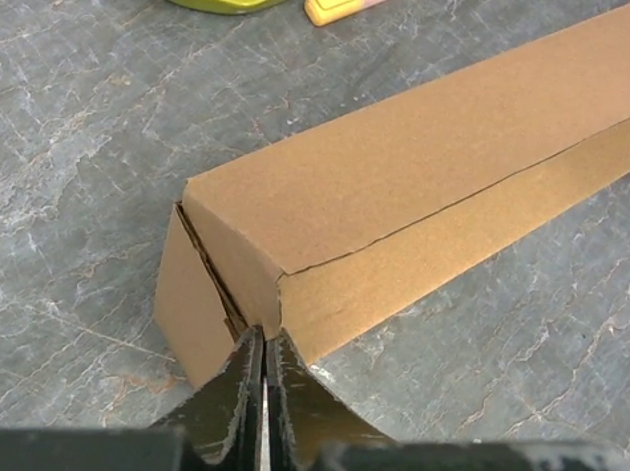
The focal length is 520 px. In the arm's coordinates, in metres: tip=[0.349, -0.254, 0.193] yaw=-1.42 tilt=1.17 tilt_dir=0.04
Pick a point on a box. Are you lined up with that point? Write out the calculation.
Box: at (326, 230)
Going straight down, the gripper lands at: (196, 385)
Offset right in the picture ≈ 0.017 m
Offset up in the picture ≈ 0.033 m
Picture right, in the arm's axes = (cos(yaw), sin(yaw)) = (cos(-1.42), sin(-1.42)) = (0.150, -0.989)
Picture up, in the arm's axes = (-sin(yaw), cos(yaw)) = (0.989, 0.150)
Move = offset right × picture right + offset up × picture up = 0.017 × (0.150, -0.989) + 0.033 × (0.989, 0.150) = (0.035, -0.012) m
New position = tip + move = (0.349, -0.254) + (0.035, -0.012) = (0.384, -0.266) m
Length of the move = √(0.035² + (-0.012)²) = 0.037 m
Lined up (within 0.02 m)? 0.037 ≥ 0.02, so no
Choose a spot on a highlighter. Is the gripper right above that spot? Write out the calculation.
Highlighter: at (344, 0)
Going straight down, the gripper lands at: (196, 385)
Offset right in the picture ≈ 0.102 m
Offset up in the picture ≈ 0.289 m
Picture right, in the arm's axes = (cos(yaw), sin(yaw)) = (cos(-1.42), sin(-1.42)) = (0.150, -0.989)
Picture up, in the arm's axes = (-sin(yaw), cos(yaw)) = (0.989, 0.150)
Move = offset right × picture right + offset up × picture up = 0.102 × (0.150, -0.989) + 0.289 × (0.989, 0.150) = (0.301, -0.058) m
New position = tip + move = (0.349, -0.254) + (0.301, -0.058) = (0.650, -0.312) m
Length of the move = √(0.301² + (-0.058)²) = 0.307 m
Lined up (within 0.02 m)? 0.307 ≥ 0.02, so no
